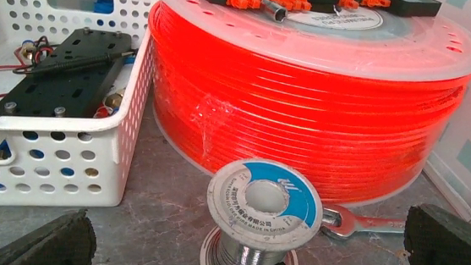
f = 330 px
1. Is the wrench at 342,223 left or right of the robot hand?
right
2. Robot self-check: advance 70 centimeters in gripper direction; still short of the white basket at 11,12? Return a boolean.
false
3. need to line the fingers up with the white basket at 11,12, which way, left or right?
left
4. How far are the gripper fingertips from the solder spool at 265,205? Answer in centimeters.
8.9 centimeters
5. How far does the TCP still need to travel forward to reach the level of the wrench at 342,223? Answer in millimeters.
110 millimeters
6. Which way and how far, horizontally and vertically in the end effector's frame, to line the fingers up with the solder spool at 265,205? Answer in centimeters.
1.3 centimeters to the right, 5.5 centimeters down
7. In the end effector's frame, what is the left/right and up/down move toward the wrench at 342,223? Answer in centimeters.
7.5 centimeters to the right, 11.0 centimeters down
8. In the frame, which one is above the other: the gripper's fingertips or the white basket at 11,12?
the white basket at 11,12
